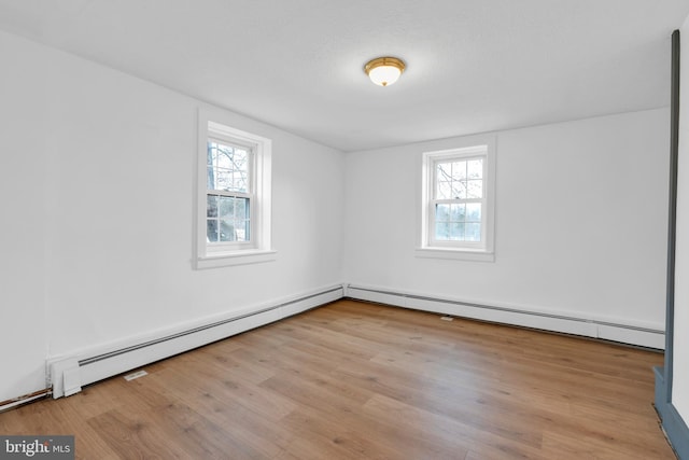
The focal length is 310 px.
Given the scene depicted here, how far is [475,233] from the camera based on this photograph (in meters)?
4.21

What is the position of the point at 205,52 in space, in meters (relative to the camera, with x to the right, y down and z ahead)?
(-0.98, -1.25, 2.21)

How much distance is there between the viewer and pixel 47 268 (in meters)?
2.16

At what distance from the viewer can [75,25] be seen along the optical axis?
1.94m

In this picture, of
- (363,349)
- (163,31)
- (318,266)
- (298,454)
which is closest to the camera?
(298,454)

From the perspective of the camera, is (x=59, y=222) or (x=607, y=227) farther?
(x=607, y=227)

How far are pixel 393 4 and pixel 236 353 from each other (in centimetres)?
297

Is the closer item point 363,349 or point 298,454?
point 298,454

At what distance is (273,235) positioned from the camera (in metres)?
3.91

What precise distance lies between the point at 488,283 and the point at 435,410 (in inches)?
91.2

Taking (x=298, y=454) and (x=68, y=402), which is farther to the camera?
(x=68, y=402)

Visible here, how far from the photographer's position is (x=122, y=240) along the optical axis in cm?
252

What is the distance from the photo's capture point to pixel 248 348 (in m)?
3.06

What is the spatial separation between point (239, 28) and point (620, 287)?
419 centimetres

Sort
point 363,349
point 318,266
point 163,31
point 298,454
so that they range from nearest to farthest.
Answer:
point 298,454, point 163,31, point 363,349, point 318,266

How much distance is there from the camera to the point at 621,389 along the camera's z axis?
2.34 meters

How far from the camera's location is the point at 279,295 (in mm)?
3977

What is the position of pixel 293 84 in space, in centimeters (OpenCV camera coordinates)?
(-44, -125, 270)

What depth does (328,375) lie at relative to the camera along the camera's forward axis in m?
2.53

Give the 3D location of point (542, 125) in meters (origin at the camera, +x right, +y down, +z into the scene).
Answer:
(2.29, -1.21, 3.64)

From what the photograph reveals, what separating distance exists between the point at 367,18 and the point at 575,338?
3702 mm

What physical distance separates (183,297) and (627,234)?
448 cm

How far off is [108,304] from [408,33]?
292 cm
